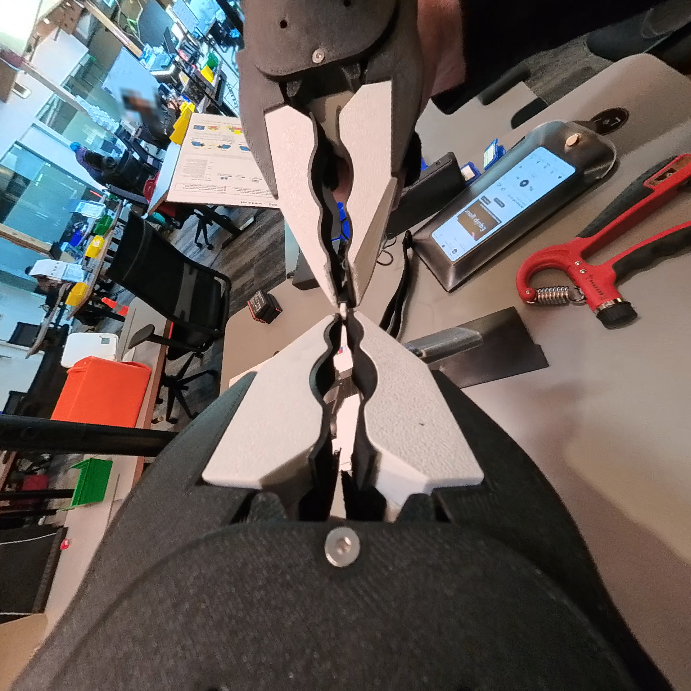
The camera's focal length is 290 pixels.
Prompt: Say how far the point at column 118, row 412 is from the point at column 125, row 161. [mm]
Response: ~4401 mm

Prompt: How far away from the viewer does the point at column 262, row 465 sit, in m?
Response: ~0.066 m

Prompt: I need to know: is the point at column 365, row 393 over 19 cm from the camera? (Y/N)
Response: N

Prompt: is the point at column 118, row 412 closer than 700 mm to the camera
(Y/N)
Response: N

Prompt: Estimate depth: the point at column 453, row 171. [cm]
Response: ~36.5 cm

